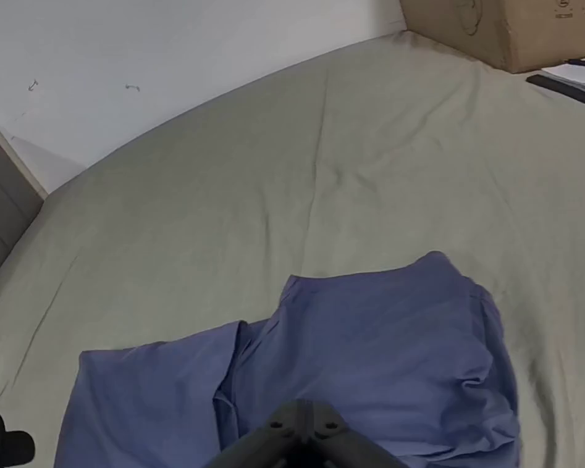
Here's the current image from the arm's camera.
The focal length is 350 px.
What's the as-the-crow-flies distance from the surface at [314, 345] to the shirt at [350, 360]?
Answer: 36 millimetres.
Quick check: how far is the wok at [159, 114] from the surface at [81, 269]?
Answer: No wok in view.
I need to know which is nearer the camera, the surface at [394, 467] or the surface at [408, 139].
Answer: The surface at [394, 467].
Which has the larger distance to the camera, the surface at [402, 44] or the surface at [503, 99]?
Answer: The surface at [402, 44].
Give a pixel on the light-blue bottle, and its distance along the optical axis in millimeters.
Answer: No light-blue bottle in view.
